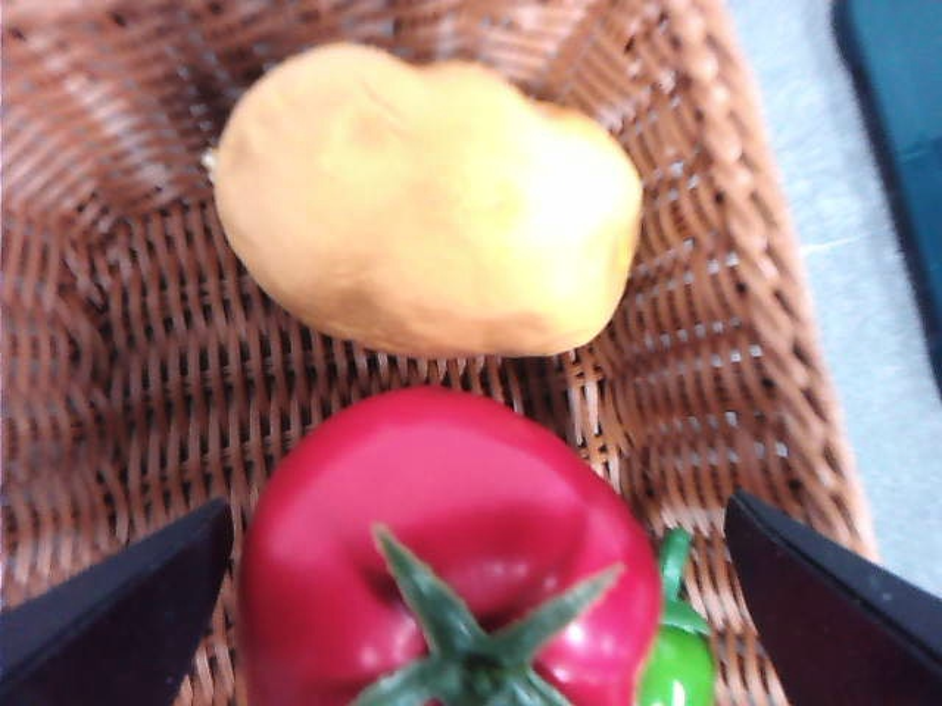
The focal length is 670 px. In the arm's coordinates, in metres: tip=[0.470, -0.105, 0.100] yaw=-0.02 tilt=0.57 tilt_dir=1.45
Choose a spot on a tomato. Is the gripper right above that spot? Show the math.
Tomato: pixel (449, 552)
Spot straight below the gripper: (487, 514)
Error right in the image ~ -0.007 m
Error up in the image ~ -0.005 m
Image right, in the arm's axes = (cos(yaw), sin(yaw)) = (cos(-0.02), sin(-0.02)) = (1.000, -0.020)
Image up, in the arm's axes = (-sin(yaw), cos(yaw)) = (0.020, 1.000)
Move = error right * image right + error up * image up = -0.007 * (1.000, -0.020) + (-0.005) * (0.020, 1.000) = (-0.007, -0.005) m
New position = tip + move = (0.470, -0.105) + (-0.007, -0.005) = (0.463, -0.110) m
Distance to move = sqrt((-0.007)**2 + (-0.005)**2) = 0.009 m
Lined up (within 0.02 m)? 0.009 < 0.02, so yes
